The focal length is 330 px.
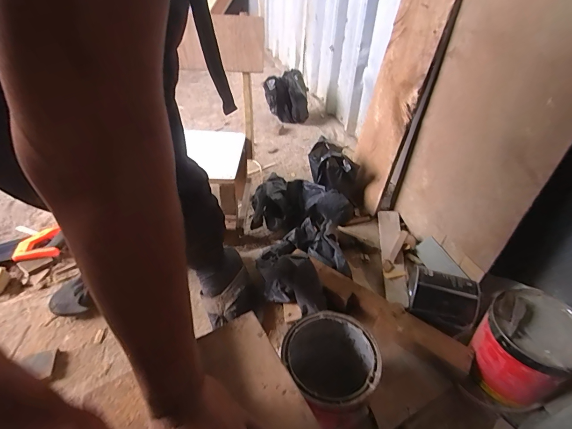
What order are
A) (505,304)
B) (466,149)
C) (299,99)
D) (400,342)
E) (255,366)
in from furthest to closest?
(299,99), (466,149), (400,342), (505,304), (255,366)

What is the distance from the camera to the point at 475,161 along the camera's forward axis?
0.740m

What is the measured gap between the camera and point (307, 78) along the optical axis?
1.874 meters

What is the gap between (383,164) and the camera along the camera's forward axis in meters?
0.954

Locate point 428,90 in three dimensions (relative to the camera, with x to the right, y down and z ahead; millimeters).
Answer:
(362, -312, 814)

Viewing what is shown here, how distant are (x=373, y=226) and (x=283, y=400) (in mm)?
647

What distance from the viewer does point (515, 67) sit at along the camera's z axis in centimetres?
61.3

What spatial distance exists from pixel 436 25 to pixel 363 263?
600 mm

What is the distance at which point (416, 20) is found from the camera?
2.676ft

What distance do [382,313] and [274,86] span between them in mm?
1181

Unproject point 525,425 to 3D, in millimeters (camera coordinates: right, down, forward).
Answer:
(410, 360, 537)

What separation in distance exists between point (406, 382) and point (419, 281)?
195mm

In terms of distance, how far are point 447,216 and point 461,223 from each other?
1.74 inches

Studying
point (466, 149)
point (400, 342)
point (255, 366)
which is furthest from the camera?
point (466, 149)

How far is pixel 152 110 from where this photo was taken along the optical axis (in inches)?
7.11

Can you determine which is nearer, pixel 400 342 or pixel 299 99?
pixel 400 342

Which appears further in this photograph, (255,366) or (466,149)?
(466,149)

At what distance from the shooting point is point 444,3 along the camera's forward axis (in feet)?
2.444

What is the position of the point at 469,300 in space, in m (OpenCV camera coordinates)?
(0.366, 0.172, 0.633)

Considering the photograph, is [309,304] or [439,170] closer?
[309,304]

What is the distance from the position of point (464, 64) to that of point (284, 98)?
0.926 m

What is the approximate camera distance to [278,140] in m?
1.478

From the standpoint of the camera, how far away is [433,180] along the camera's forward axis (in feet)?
2.815
